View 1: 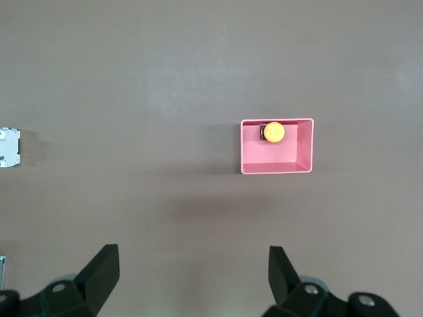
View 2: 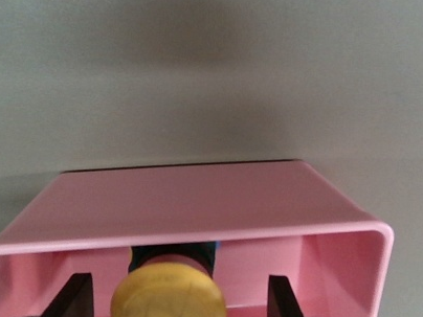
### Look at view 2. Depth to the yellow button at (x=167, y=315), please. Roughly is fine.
Approximately 0.13 m.

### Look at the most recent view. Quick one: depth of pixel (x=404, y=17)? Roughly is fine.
About 0.18 m from the camera.

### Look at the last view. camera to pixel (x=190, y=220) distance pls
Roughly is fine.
I'd estimate 0.15 m.

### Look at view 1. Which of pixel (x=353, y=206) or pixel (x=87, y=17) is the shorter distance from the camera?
Going with pixel (x=87, y=17).

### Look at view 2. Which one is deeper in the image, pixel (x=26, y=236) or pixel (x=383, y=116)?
The more distant is pixel (x=383, y=116).

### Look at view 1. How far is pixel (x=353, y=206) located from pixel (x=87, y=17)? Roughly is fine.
I get 0.72 m.

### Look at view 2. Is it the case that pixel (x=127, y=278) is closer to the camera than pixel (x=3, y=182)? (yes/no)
yes

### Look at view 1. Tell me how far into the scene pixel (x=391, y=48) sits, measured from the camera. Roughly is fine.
It's 0.55 m away.

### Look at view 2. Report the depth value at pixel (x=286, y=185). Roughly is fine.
I'd estimate 0.18 m.

